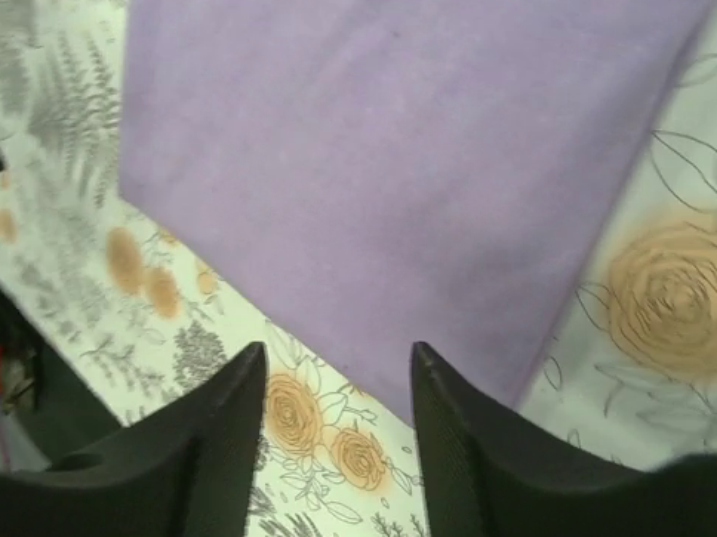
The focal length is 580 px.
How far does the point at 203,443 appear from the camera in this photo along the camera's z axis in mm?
82

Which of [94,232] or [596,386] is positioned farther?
[94,232]

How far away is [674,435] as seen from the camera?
159 mm

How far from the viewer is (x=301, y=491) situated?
26.9 cm

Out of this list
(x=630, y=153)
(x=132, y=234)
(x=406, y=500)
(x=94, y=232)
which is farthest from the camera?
(x=94, y=232)

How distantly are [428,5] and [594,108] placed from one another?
6.3cm

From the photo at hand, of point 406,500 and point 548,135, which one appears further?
point 406,500

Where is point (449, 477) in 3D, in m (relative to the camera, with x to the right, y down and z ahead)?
(0.013, 0.031, 0.086)

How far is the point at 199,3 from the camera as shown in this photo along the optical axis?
0.829ft

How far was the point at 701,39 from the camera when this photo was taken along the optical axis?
0.140 m

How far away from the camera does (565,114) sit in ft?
0.534

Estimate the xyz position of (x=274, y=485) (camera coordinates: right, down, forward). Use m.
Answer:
(-0.041, 0.107, 0.281)

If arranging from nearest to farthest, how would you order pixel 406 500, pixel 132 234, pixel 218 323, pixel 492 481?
pixel 492 481
pixel 406 500
pixel 218 323
pixel 132 234

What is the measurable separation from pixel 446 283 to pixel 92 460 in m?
0.142

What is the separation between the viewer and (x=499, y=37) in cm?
17.1

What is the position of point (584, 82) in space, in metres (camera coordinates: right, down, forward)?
(0.061, -0.050, 0.158)

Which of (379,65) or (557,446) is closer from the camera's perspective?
(557,446)

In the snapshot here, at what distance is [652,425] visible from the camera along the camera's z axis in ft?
0.533

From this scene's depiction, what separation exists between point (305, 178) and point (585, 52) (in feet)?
0.367

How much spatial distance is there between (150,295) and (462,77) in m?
0.220

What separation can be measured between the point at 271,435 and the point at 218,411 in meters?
0.190

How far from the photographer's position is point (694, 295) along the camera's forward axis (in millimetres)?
151

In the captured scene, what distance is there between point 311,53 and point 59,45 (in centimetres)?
20.8
